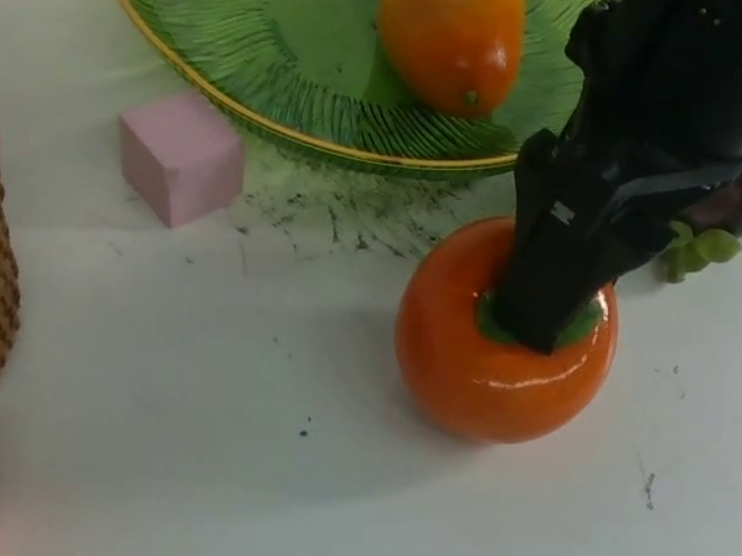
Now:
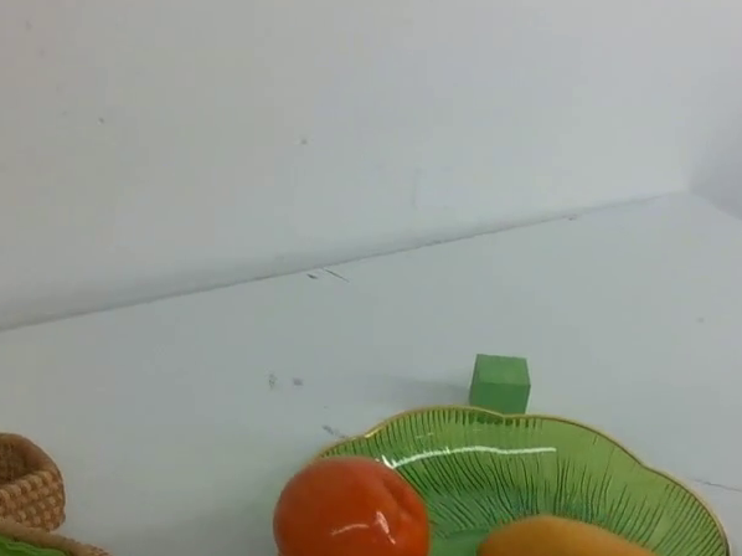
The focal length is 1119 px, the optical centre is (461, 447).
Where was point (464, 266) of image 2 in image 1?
out of view
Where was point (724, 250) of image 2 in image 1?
out of view
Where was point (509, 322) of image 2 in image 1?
out of view
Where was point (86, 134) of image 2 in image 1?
out of view
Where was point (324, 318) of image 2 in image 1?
out of view
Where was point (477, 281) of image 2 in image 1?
out of view
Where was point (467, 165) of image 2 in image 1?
out of view
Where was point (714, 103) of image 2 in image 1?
out of view
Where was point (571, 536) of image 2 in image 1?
out of view
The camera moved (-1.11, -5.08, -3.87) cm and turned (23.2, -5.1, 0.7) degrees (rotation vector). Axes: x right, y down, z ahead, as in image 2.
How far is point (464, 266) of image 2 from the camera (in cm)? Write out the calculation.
Match in image 1: out of view, so can't triangulate
Depth by eye ≈ 93.6 cm
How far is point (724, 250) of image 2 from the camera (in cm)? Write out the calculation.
Match in image 1: out of view, so can't triangulate
Depth by eye ≈ 106.9 cm
